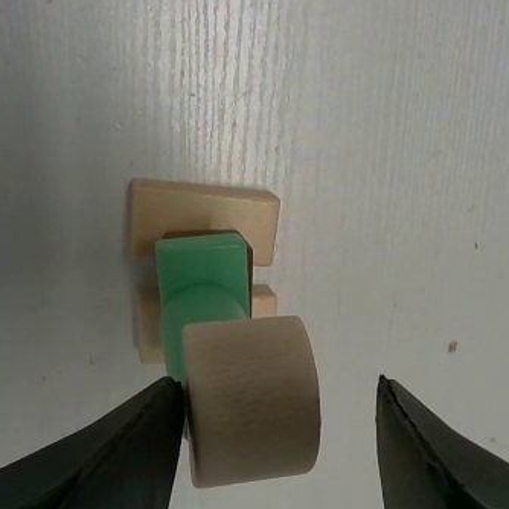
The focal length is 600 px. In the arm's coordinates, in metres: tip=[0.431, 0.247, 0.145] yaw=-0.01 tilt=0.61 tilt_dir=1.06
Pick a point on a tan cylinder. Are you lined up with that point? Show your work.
Tan cylinder: at (252, 401)
Where the gripper would land if lowered straight down: (278, 390)
Error right in the picture ≈ -0.009 m
Error up in the picture ≈ 0.004 m
Picture right, in the arm's axes = (cos(yaw), sin(yaw)) = (cos(-0.01), sin(-0.01)) = (1.000, -0.010)
Picture up, in the arm's axes = (-sin(yaw), cos(yaw)) = (0.010, 1.000)
Move = error right × picture right + error up × picture up = -0.009 × (1.000, -0.010) + 0.004 × (0.010, 1.000) = (-0.009, 0.004) m
Goal = tip + move = (0.431, 0.247) + (-0.009, 0.004) = (0.422, 0.251) m
Length of the move = √((-0.009)² + 0.004²) = 0.010 m
Lined up (within 0.02 m)? 0.010 < 0.02, so yes
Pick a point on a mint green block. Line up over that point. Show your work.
Mint green block: at (198, 276)
Where the gripper would land if lowered straight down: (278, 390)
Error right in the picture ≈ -0.008 m
Error up in the picture ≈ 0.011 m
Picture right, in the arm's axes = (cos(yaw), sin(yaw)) = (cos(-0.01), sin(-0.01)) = (1.000, -0.010)
Picture up, in the arm's axes = (-sin(yaw), cos(yaw)) = (0.010, 1.000)
Move = error right × picture right + error up × picture up = -0.008 × (1.000, -0.010) + 0.011 × (0.010, 1.000) = (-0.008, 0.011) m
Goal = tip + move = (0.431, 0.247) + (-0.008, 0.011) = (0.423, 0.258) m
Length of the move = √((-0.008)² + 0.011²) = 0.014 m
Lined up before moving (within 0.02 m)? 0.014 < 0.02, so yes
